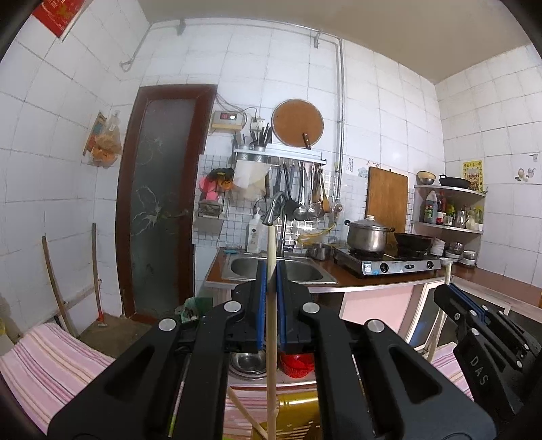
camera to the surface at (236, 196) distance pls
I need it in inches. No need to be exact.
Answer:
52in or so.
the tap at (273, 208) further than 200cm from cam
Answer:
No.
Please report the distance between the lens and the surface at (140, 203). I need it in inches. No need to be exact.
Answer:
Looks like 50in.
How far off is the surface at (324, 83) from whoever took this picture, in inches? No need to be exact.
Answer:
It's roughly 54in from the lens.
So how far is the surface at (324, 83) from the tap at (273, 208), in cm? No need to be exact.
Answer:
It comes to 108cm.
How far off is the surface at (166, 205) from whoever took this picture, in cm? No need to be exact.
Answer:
130cm or so.
